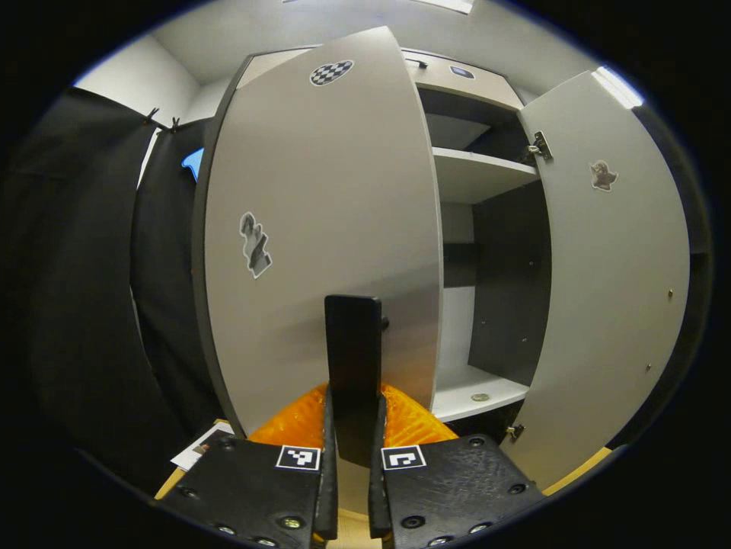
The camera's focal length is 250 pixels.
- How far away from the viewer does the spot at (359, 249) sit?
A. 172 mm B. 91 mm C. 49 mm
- A. 172 mm
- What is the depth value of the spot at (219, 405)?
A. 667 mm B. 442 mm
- A. 667 mm
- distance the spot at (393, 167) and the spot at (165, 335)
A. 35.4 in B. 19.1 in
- A. 35.4 in
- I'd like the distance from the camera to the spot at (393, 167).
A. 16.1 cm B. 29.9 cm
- A. 16.1 cm
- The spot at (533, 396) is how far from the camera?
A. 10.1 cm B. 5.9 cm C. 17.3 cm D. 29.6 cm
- D. 29.6 cm
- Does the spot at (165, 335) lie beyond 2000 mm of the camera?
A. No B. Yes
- A. No
